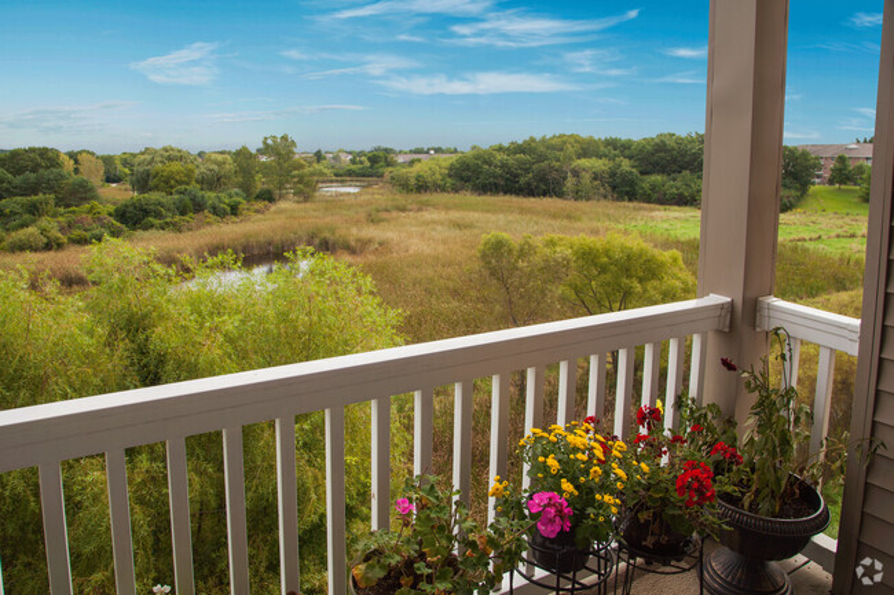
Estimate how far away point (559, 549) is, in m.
1.52
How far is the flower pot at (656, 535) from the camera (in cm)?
165.5
